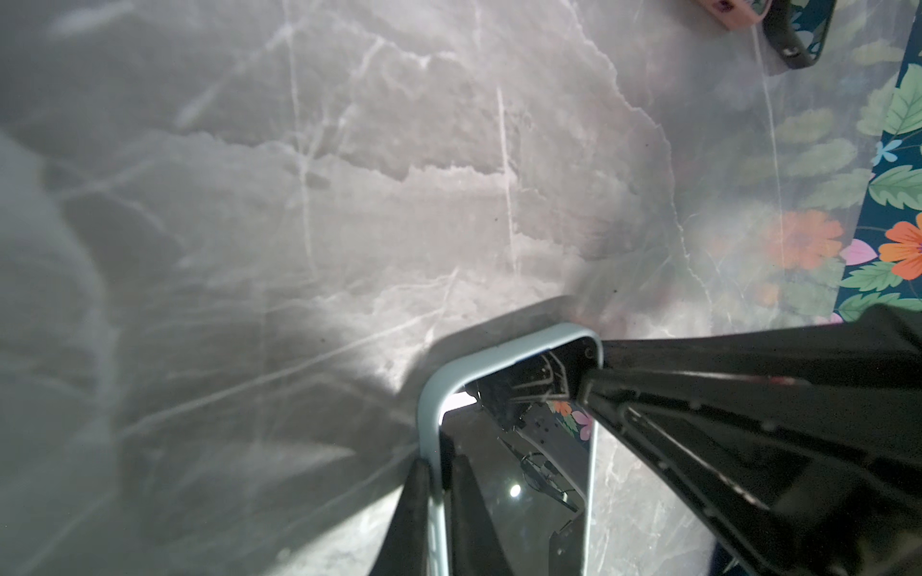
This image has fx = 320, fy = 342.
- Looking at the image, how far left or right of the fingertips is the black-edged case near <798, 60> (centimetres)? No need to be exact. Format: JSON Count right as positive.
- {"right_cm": 22}
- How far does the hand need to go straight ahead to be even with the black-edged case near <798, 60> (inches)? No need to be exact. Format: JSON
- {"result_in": 7}
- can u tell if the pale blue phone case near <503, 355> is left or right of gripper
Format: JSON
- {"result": "right"}
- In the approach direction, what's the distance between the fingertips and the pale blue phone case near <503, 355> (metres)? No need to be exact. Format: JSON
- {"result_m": 0.02}
